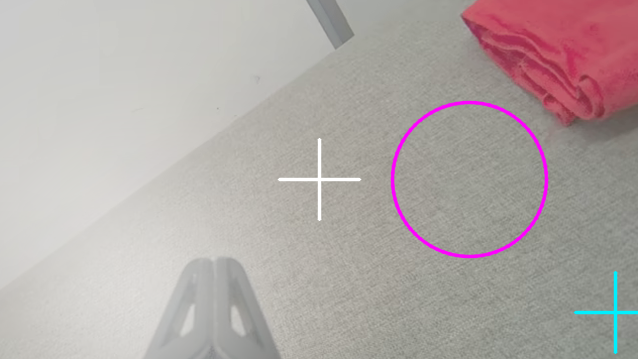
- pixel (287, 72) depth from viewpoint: 63cm
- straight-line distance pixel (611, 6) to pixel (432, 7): 17cm
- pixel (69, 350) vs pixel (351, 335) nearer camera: pixel (351, 335)
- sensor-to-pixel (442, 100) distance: 30cm
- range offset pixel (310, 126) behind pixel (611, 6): 11cm
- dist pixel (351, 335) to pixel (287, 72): 46cm
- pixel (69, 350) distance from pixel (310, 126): 23cm
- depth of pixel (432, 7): 40cm
